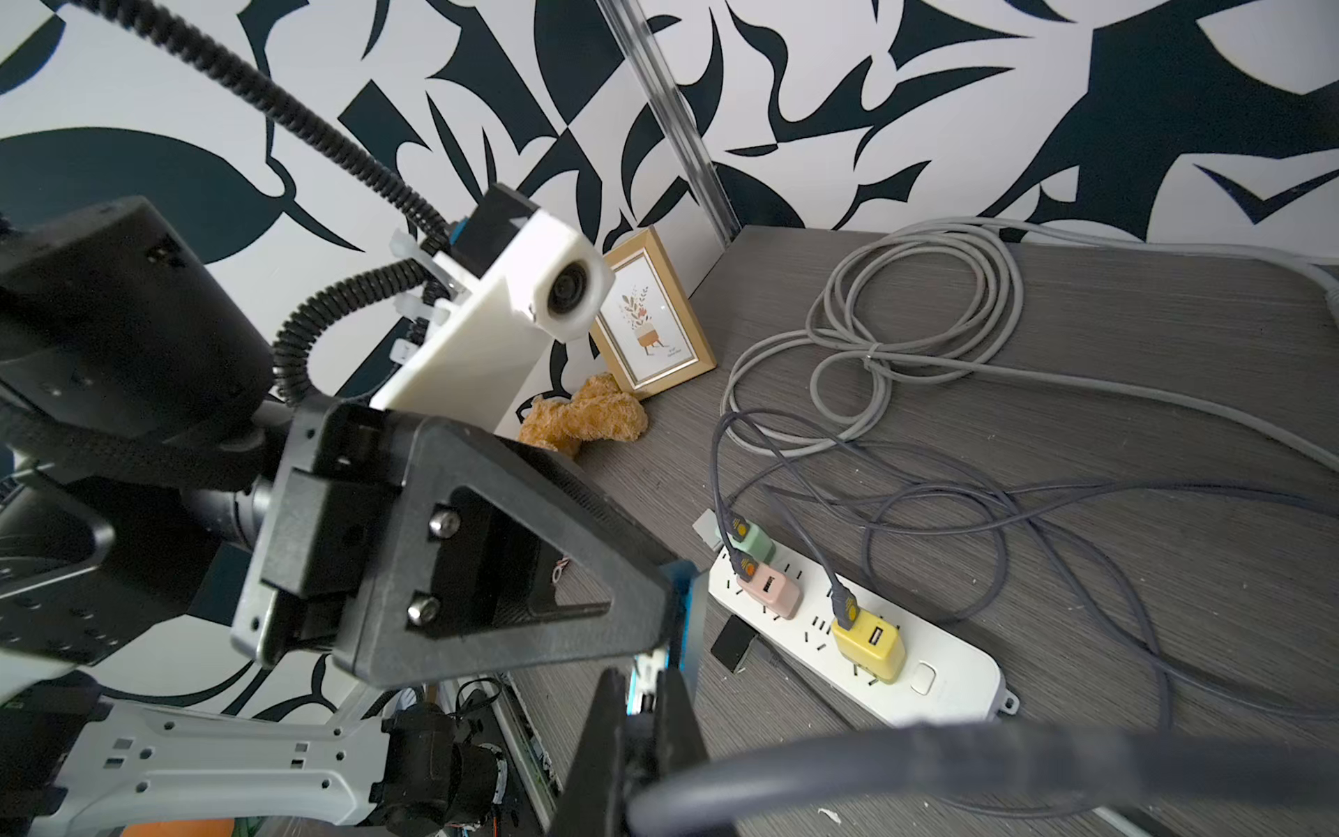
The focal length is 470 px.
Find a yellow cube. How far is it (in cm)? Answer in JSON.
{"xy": [872, 643], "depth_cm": 31.4}
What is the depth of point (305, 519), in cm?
11.6
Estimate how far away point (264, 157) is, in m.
0.475
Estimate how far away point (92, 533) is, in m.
0.149
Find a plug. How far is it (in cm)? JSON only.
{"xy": [769, 585], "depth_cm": 38.7}
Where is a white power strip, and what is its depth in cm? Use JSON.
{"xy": [964, 695], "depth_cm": 30.9}
